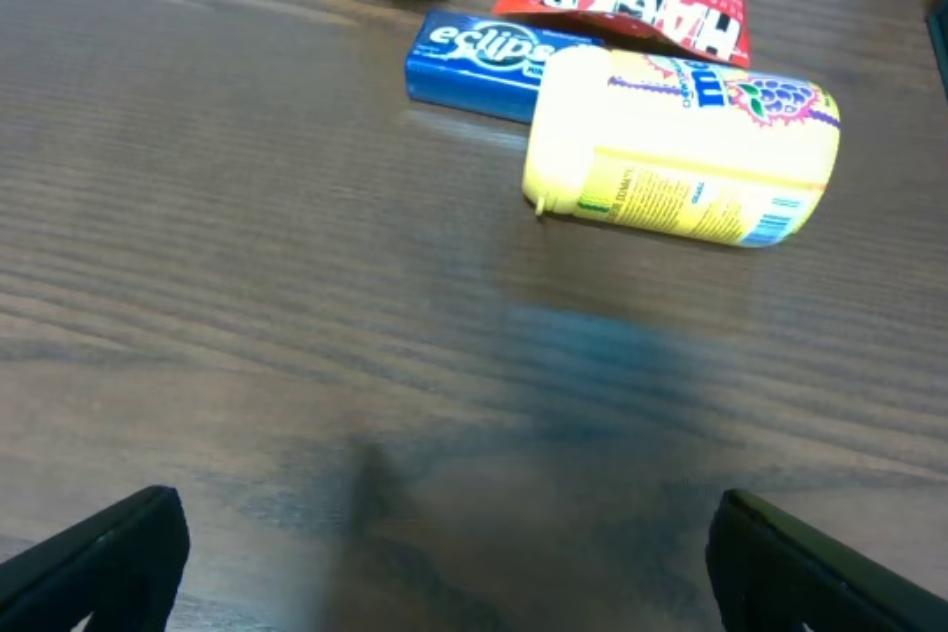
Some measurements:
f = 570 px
to point at the red packet near [703, 25] how must the gripper move in left right and up down
4.4 inches to the right, then 3.1 inches up
How much should the hand move in the plane at right angles to the fingers to point right at the blue Oreo pack near [476, 58]?
0.5 inches to the right, then 2.5 inches up
Horizontally speaking, is the yellow bottle near [682, 148] right of the tool tip?
yes
Project the fingertip-to-yellow bottle near [682, 148] vector onto the approach axis: how long is it?
4.3 inches
